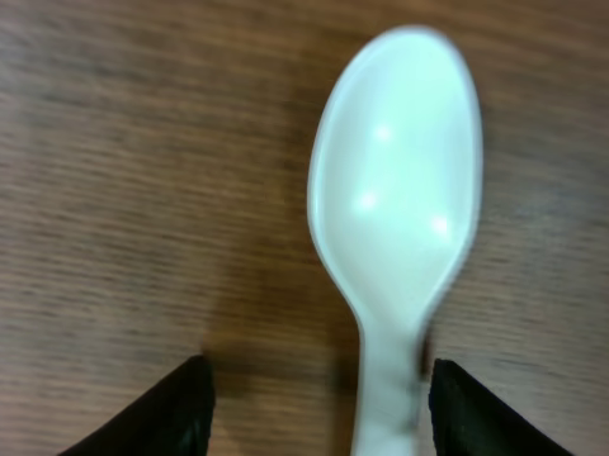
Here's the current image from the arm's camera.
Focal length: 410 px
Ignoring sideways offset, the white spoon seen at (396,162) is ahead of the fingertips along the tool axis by 1.3 centimetres.
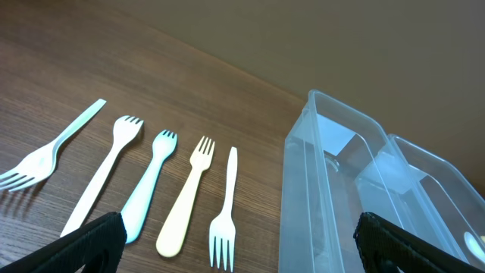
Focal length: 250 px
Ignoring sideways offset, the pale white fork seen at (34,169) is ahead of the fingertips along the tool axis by 10.9 centimetres.
